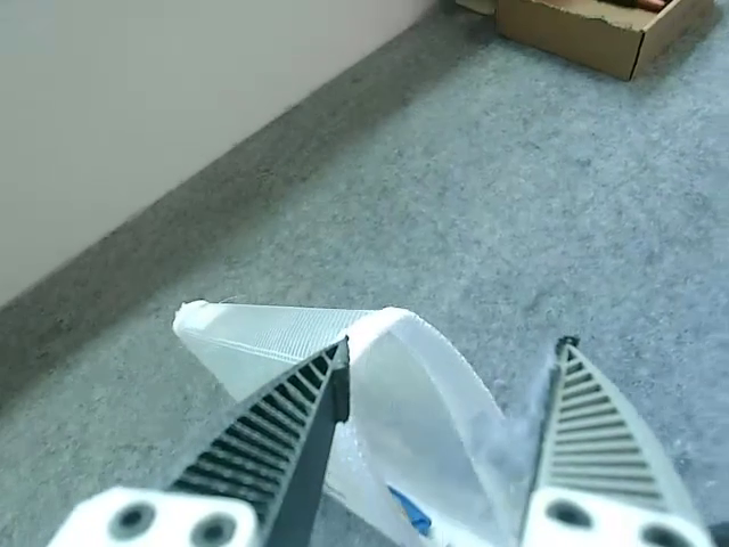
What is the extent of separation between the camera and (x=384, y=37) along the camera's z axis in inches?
23.55

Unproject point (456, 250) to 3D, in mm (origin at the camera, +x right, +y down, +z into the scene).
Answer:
(71, -21, 406)

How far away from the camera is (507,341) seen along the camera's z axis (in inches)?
13.96

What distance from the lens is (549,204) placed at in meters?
0.416

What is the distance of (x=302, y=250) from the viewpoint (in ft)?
1.432

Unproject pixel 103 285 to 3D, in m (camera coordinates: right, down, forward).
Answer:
(-0.235, 0.008, 0.461)

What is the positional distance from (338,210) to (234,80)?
0.576ft

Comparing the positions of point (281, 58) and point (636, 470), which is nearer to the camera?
point (636, 470)

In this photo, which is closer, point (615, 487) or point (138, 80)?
point (615, 487)

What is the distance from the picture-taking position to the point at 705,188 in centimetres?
39.7

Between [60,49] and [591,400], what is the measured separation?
44.7cm

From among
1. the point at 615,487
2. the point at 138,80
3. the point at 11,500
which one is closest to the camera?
the point at 615,487

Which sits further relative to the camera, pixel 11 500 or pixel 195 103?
pixel 195 103

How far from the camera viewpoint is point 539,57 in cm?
52.3

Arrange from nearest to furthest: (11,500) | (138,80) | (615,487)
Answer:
(615,487), (11,500), (138,80)

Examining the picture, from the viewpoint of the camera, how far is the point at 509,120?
480mm

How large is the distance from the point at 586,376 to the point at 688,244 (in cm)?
33.2

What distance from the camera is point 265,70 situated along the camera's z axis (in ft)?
1.704

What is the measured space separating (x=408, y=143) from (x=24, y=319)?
381 mm

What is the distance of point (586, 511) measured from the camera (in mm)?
74

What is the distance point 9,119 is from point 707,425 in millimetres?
526

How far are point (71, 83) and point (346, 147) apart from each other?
0.771 feet

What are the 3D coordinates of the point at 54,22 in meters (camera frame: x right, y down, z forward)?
(-0.229, -0.187, 0.377)
